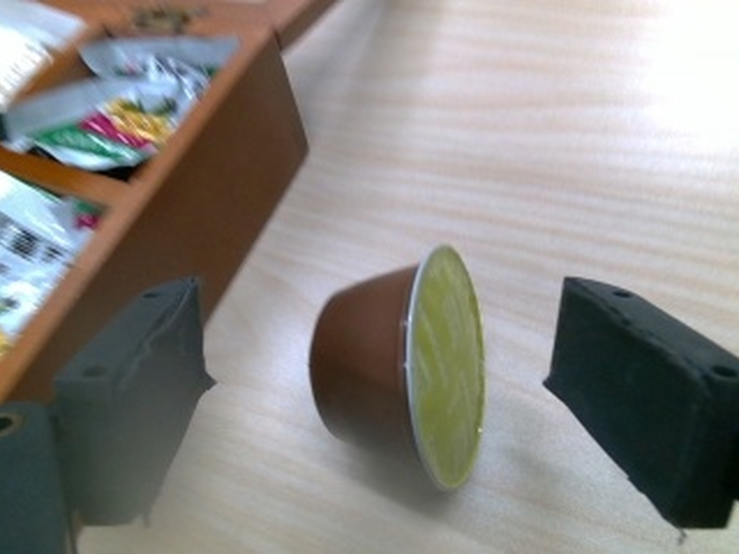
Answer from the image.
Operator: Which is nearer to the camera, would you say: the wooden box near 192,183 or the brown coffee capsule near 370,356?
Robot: brown coffee capsule
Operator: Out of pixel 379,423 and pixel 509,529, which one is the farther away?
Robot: pixel 509,529
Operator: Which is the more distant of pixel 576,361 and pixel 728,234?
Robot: pixel 728,234
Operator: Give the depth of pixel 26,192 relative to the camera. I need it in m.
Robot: 0.125
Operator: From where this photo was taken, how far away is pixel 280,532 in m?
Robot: 0.126
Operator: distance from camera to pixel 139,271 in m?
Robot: 0.122
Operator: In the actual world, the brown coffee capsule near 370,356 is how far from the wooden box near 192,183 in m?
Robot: 0.073
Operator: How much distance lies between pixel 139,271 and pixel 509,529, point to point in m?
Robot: 0.110
